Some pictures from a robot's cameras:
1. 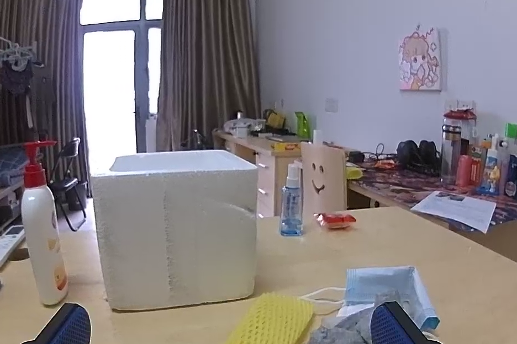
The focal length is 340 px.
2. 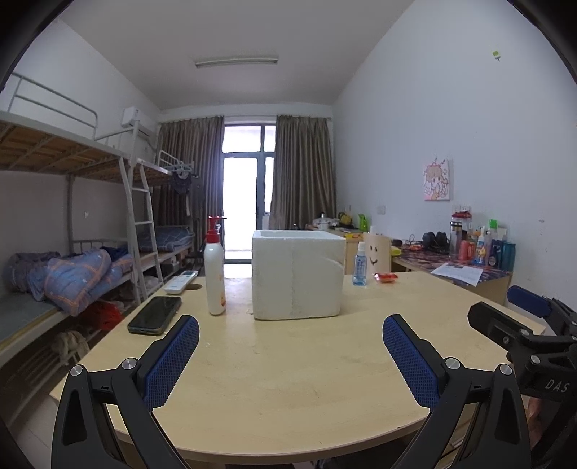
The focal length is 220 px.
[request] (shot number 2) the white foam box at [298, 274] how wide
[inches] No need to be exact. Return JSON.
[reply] {"answer_in": 7}
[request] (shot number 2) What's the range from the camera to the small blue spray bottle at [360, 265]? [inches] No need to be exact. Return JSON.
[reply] {"answer_in": 25}
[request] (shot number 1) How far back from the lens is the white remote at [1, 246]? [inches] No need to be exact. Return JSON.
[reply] {"answer_in": 19}
